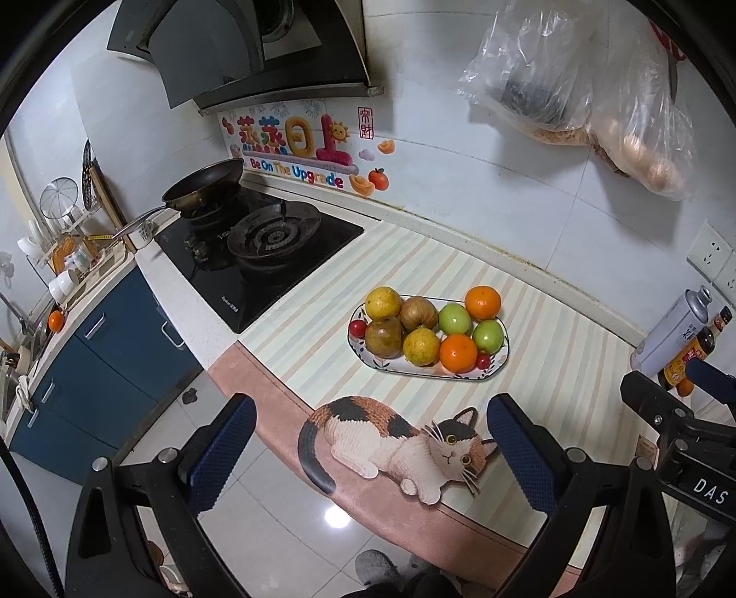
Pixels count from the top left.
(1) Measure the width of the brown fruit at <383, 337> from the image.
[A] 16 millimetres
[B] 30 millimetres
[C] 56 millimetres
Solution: [C]
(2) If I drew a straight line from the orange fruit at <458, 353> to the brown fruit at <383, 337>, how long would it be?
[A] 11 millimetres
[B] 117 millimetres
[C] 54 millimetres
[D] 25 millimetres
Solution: [B]
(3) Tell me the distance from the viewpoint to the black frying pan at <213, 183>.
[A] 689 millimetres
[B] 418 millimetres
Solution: [A]
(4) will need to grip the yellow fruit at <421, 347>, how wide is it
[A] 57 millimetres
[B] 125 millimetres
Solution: [A]
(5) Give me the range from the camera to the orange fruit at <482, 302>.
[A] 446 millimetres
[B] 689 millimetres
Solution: [A]
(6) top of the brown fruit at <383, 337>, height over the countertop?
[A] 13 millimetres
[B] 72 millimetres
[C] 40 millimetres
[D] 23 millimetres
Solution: [B]
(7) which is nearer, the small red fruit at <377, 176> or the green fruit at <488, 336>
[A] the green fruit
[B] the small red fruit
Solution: [A]
